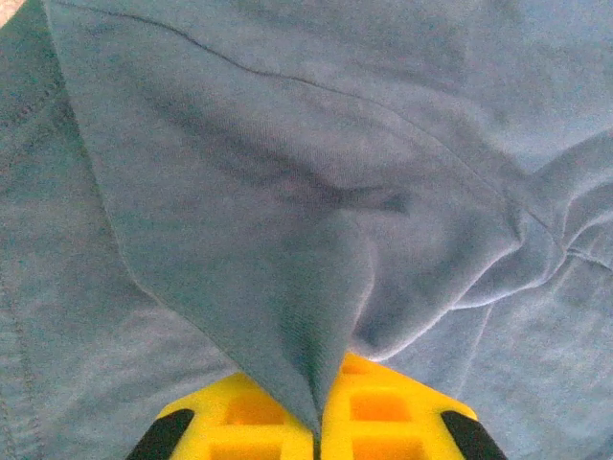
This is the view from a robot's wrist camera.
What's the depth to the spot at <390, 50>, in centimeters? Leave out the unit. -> 14.3
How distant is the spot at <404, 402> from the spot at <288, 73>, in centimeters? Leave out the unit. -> 10.9
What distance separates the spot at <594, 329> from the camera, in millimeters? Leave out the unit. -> 221
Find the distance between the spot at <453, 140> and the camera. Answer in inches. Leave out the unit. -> 6.0
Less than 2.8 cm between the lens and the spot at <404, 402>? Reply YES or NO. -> NO
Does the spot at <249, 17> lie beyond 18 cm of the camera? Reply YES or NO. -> NO
